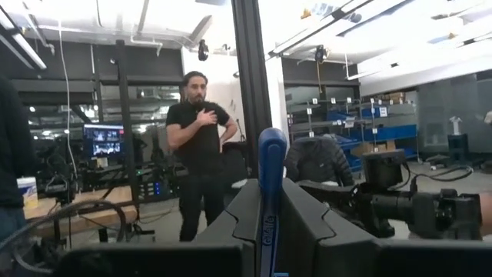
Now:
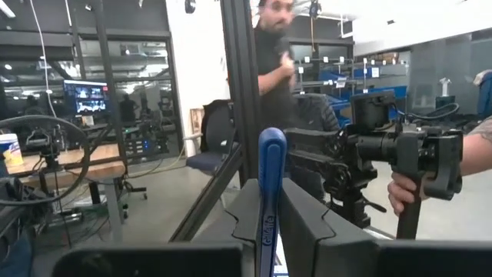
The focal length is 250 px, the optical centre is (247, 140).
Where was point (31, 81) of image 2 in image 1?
[53, 124]
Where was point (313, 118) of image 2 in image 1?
[323, 161]
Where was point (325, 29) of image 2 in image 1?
[331, 72]
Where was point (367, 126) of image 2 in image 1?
[381, 185]
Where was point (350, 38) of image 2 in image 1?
[356, 79]
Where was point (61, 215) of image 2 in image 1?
hidden
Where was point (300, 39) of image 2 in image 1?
[307, 81]
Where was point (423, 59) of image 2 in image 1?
[430, 98]
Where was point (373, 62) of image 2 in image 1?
[380, 102]
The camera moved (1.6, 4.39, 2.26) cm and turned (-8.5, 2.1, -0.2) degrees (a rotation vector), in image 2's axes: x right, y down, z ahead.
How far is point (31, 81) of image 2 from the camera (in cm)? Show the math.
Match in image 1: (53, 124)
Lens distortion: small
With the camera's turn undone = (53, 124) rotated by (8.5, -2.1, 0.2) degrees = (34, 84)
Disparity in x = 34 - 31 = 3 px, too small to triangulate
Depth ≈ 340.6 cm
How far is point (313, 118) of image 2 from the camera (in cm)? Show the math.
Match in image 1: (323, 161)
Lens distortion: small
With the camera's turn undone = (323, 161) rotated by (8.5, -2.1, 0.2) degrees = (313, 124)
Disparity in y = 124 - 118 = 6 px, too small to triangulate
Depth ≈ 193.7 cm
